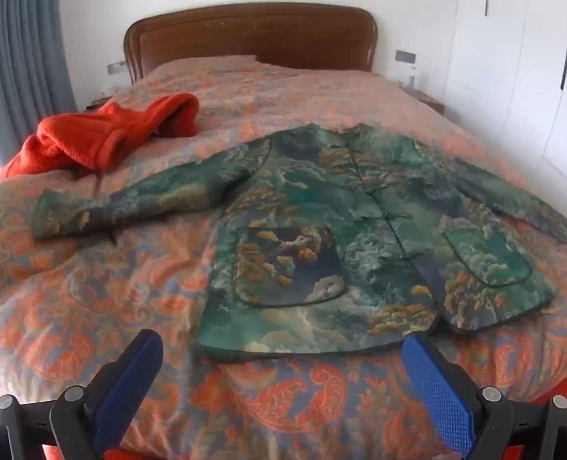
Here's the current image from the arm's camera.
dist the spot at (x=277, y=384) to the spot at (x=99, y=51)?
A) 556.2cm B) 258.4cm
B)
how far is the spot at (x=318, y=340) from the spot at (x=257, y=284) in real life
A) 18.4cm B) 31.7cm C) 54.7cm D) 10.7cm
D)
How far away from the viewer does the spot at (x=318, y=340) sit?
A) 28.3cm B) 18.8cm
A)
